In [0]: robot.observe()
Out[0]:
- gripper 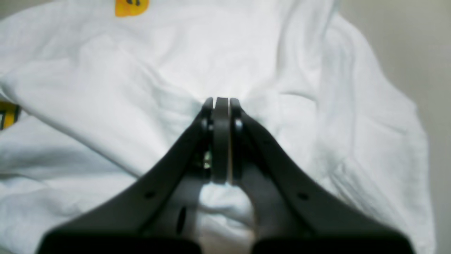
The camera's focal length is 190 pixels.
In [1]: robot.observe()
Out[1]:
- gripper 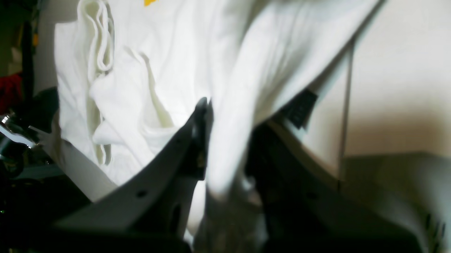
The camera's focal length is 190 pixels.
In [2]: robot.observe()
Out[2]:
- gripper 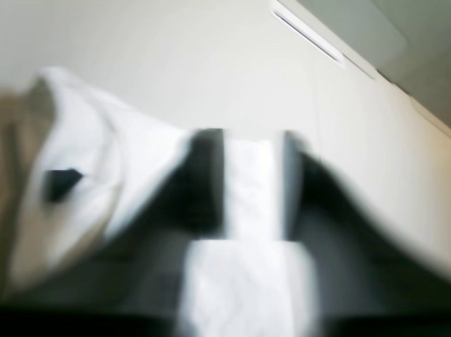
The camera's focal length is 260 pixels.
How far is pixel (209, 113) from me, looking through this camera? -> 0.312 metres
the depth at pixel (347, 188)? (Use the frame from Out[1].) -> 0.089 metres
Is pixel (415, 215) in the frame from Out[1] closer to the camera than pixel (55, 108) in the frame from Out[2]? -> Yep
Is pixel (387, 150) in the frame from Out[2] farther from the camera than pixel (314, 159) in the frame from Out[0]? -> Yep
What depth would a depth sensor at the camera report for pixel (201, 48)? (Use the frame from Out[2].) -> 0.343 metres
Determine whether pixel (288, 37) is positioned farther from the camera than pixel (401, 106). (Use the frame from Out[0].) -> Yep
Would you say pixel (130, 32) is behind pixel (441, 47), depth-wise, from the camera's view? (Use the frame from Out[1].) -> Yep
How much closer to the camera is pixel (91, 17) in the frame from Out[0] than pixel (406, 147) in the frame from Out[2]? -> 0.426 metres
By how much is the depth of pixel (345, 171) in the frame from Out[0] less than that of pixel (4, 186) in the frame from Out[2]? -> 0.058 metres
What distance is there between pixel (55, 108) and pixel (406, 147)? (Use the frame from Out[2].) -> 0.736 metres
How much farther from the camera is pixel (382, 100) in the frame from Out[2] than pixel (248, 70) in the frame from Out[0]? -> 0.490 metres
